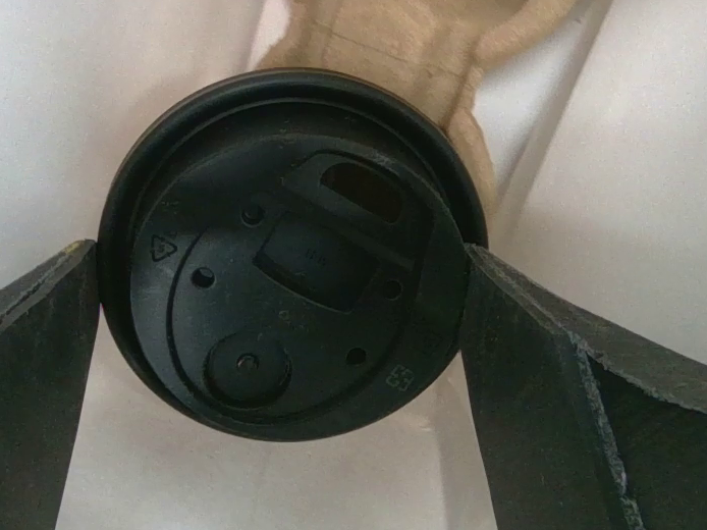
Checking: how far is the round black plastic lid at pixel (295,215) from my camera right now, in centimeters? Digits only.
Answer:
13.4
For a two-finger grasp, how wide is the round black plastic lid at pixel (295,215), in centimeters? Digits only.
Answer:
7.8
